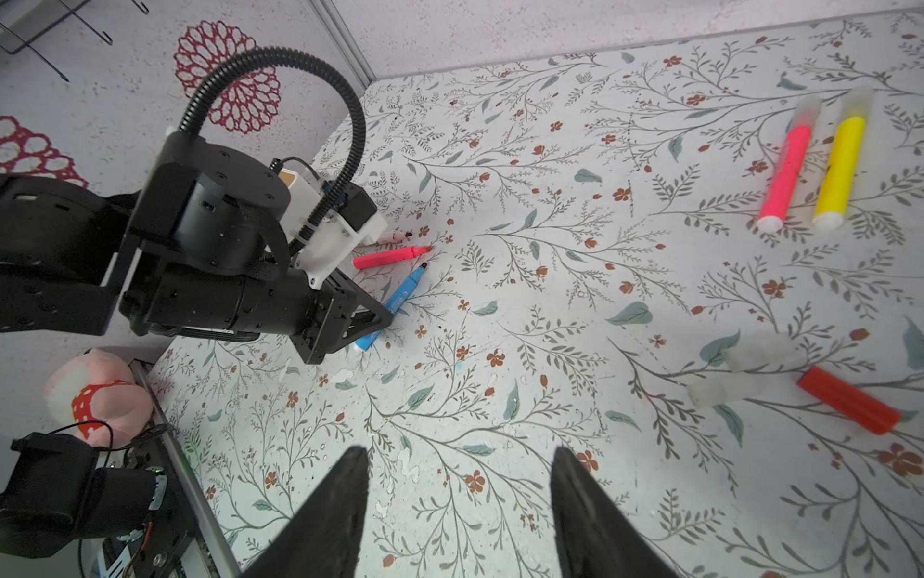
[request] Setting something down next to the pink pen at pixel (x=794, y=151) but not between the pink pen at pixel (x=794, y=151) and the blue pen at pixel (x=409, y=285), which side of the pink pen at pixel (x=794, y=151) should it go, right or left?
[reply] Right.
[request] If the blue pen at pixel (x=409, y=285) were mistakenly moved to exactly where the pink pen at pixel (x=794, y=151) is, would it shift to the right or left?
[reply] Right.
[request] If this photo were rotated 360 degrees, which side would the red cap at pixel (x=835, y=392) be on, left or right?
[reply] Right.
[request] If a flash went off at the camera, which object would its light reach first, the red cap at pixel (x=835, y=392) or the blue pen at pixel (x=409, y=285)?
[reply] The red cap.
